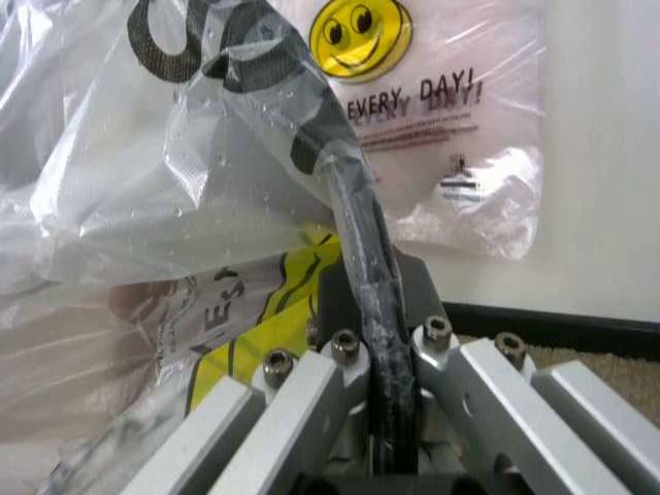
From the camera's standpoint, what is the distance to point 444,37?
0.292 metres

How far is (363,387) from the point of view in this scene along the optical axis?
8.7cm

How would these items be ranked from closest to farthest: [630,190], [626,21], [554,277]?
[626,21]
[630,190]
[554,277]

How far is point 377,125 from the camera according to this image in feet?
1.176

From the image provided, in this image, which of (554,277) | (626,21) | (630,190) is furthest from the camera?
(554,277)

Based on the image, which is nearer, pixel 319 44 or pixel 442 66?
pixel 442 66

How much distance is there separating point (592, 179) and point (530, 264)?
0.349ft

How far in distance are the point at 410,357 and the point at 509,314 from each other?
1.503 ft

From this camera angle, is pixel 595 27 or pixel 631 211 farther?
pixel 631 211

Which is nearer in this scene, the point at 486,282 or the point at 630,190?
the point at 630,190

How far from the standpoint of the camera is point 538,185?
292 mm

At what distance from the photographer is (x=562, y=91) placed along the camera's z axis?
0.320 m

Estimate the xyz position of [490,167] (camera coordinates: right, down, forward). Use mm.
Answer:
(153, -58, 314)

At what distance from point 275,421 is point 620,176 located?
41.8 centimetres

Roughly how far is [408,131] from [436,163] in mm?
38

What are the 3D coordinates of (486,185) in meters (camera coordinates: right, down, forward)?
(0.152, -0.047, 0.319)

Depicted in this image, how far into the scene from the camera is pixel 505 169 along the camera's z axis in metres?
0.305

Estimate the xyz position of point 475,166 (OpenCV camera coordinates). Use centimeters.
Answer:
(14.3, -6.1, 32.3)

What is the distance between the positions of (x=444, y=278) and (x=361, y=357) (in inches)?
17.29

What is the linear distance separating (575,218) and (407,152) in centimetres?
20.4

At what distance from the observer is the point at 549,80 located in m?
0.320

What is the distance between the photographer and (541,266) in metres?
0.424

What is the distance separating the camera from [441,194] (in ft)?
1.158
